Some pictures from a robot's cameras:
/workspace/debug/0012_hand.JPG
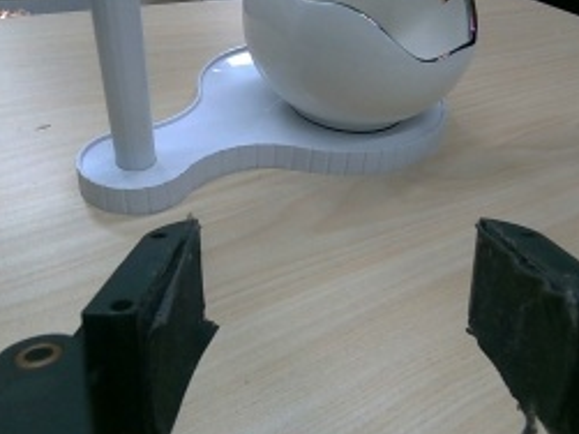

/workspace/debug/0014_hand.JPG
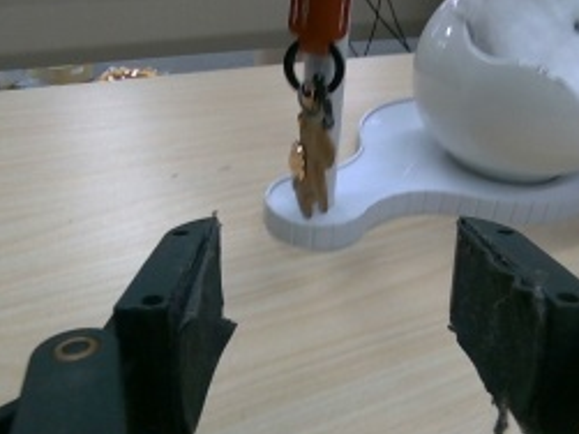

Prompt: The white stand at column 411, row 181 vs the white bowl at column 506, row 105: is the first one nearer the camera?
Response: no

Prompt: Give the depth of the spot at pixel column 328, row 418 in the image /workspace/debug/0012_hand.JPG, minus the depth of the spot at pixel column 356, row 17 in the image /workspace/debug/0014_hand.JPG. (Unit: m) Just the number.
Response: -1.573

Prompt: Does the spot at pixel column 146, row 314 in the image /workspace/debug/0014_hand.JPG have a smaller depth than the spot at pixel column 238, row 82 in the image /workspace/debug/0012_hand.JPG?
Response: yes

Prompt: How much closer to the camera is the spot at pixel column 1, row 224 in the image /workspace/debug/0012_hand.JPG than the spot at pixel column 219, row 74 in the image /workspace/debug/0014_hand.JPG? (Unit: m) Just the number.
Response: 0.269

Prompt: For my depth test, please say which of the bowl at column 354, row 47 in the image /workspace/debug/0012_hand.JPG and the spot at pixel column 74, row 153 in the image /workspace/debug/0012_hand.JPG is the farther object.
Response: spot at pixel column 74, row 153 in the image /workspace/debug/0012_hand.JPG

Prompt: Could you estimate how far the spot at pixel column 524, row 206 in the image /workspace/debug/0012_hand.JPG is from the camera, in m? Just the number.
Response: 0.279

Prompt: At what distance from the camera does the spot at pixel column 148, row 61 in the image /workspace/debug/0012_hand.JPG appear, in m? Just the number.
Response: 0.389

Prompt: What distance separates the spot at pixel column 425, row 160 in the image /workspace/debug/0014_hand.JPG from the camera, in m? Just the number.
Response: 0.323

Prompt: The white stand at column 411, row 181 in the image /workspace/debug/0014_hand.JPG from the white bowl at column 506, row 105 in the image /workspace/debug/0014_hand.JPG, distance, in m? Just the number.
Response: 0.069

